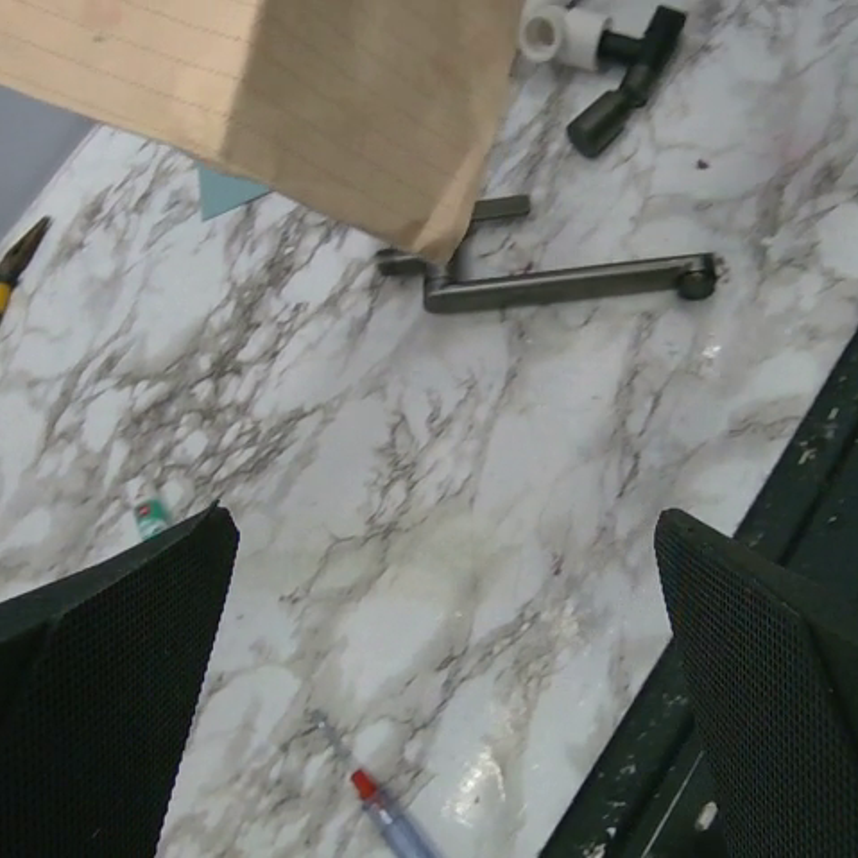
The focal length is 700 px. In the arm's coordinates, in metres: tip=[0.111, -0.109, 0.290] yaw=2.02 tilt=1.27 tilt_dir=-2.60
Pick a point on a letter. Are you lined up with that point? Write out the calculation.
Letter: at (308, 88)
Where the gripper would land if lowered vertically: (606, 643)
Offset right in the image ≈ -0.020 m
Offset up in the image ≈ 0.092 m
Image right, in the arm's axes = (cos(yaw), sin(yaw)) = (cos(2.02), sin(2.02)) = (-0.434, 0.901)
Image up, in the arm's axes = (-sin(yaw), cos(yaw)) = (-0.901, -0.434)
Move = offset right × image right + offset up × image up = -0.020 × (-0.434, 0.901) + 0.092 × (-0.901, -0.434) = (-0.074, -0.058) m
New position = tip + move = (0.111, -0.109) + (-0.074, -0.058) = (0.037, -0.167) m
Length of the move = √((-0.074)² + (-0.058)²) = 0.094 m
Lined up (within 0.02 m)? 0.094 ≥ 0.02, so no
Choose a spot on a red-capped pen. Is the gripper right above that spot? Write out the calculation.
Red-capped pen: at (384, 815)
Where the gripper would land if lowered vertically: (606, 643)
Offset right in the image ≈ -0.129 m
Offset up in the image ≈ -0.091 m
Image right, in the arm's axes = (cos(yaw), sin(yaw)) = (cos(2.02), sin(2.02)) = (-0.434, 0.901)
Image up, in the arm's axes = (-sin(yaw), cos(yaw)) = (-0.901, -0.434)
Move = offset right × image right + offset up × image up = -0.129 × (-0.434, 0.901) + (-0.091) × (-0.901, -0.434) = (0.138, -0.077) m
New position = tip + move = (0.111, -0.109) + (0.138, -0.077) = (0.249, -0.186) m
Length of the move = √(0.138² + (-0.077)²) = 0.158 m
Lined up (within 0.02 m)? 0.158 ≥ 0.02, so no
